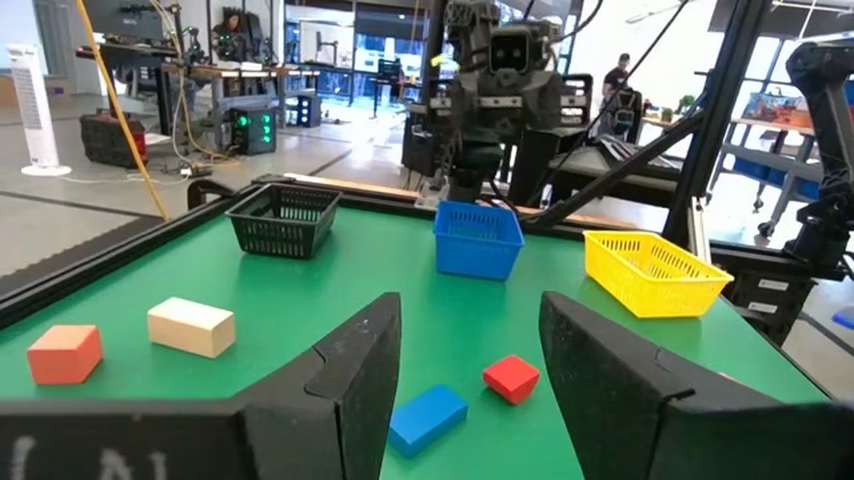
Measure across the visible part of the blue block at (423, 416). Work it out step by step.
Real span ≈ 3.1 cm
Endpoints: (411, 400), (438, 436)
Span in the image = √((438 - 411)² + (436 - 400)²) = 45 px
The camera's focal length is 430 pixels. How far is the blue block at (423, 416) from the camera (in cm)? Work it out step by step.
Depth = focal length × real span / span in the image = 430 × 3.1 / 45 = 29.6 cm
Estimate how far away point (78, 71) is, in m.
4.23
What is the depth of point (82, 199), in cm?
286.3
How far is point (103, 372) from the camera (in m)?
0.32
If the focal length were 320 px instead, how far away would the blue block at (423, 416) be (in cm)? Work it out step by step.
Depth = focal length × real span / span in the image = 320 × 3.1 / 45 = 22.0 cm
